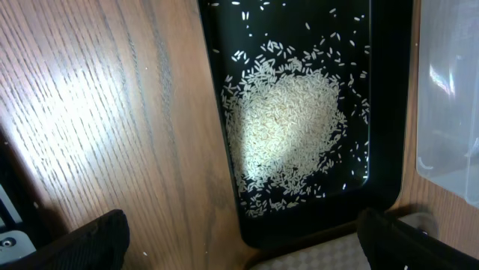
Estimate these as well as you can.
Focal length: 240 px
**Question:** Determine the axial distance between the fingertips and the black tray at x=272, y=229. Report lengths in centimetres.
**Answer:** Still 13.4 centimetres.

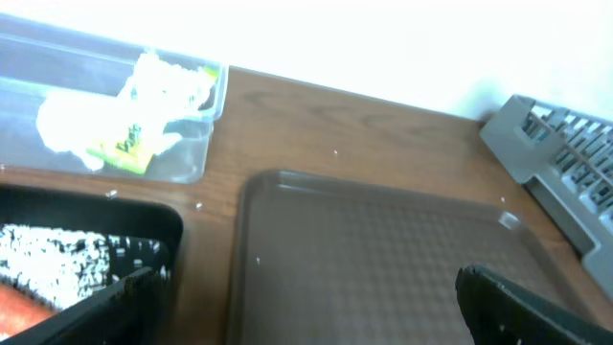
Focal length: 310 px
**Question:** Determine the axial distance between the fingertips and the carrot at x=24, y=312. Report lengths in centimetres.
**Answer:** Still 6.5 centimetres.

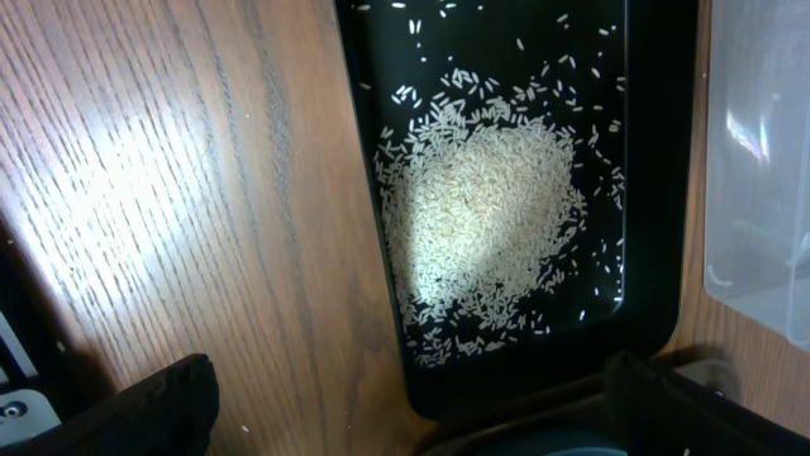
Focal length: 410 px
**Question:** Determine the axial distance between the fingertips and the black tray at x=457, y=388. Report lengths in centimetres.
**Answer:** Still 13.5 centimetres.

